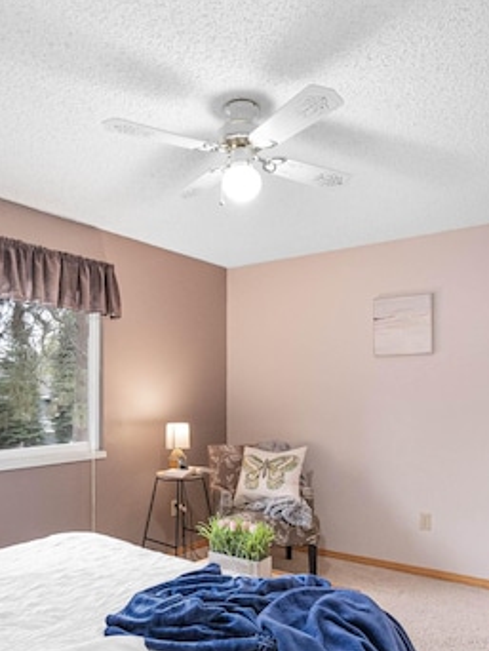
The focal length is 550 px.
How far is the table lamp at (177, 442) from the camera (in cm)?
414.1
